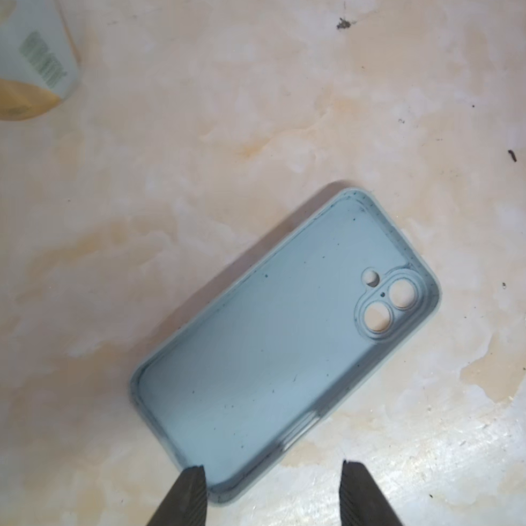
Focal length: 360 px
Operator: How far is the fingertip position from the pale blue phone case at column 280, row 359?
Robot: 8.5 cm
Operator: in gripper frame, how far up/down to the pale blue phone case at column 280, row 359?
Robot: 2.4 cm down
